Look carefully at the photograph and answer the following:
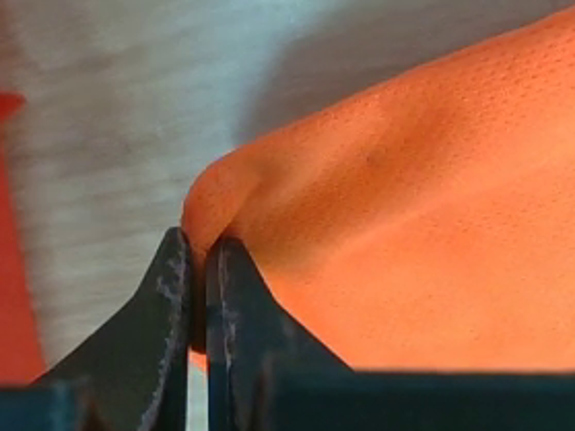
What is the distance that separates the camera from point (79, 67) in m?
0.17

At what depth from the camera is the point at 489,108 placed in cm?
13.4

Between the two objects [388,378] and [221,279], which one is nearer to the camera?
[388,378]

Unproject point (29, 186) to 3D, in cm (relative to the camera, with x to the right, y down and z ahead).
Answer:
(-6.1, -0.7, 18.7)

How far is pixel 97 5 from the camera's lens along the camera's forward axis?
15.7 cm

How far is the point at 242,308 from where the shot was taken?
10.4cm

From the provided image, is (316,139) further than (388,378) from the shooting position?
Yes

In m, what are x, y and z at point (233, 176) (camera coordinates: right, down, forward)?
(-0.010, -0.007, 0.148)

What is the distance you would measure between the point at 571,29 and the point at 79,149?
10.5cm

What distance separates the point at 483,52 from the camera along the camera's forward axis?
0.435ft

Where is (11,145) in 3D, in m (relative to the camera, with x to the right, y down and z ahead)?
(-0.064, -0.016, 0.182)

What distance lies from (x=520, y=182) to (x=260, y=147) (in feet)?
0.15

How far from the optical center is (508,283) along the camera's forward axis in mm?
157

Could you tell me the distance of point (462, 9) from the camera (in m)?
0.14

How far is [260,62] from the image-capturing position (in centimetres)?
15.5

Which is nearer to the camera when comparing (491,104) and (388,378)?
(388,378)

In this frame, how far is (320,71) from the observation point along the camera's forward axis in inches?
6.02

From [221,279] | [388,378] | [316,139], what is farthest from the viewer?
[316,139]

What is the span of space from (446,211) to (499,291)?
2.0 cm

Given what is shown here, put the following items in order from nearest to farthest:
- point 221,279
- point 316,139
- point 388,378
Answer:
point 388,378
point 221,279
point 316,139

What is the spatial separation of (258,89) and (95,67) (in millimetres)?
35

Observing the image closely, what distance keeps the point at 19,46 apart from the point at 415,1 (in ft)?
0.27

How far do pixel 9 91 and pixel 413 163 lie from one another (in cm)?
9.1
